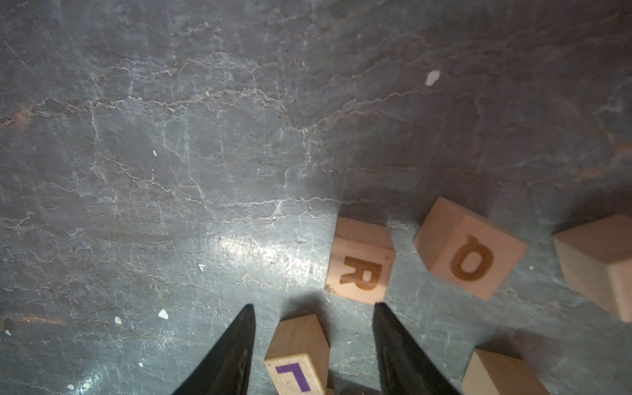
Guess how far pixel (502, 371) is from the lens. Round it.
~5in
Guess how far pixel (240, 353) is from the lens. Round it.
~3in
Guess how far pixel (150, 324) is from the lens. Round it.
~7in
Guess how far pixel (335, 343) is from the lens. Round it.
~6in
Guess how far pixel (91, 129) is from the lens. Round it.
~6in
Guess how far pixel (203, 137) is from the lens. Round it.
~5in
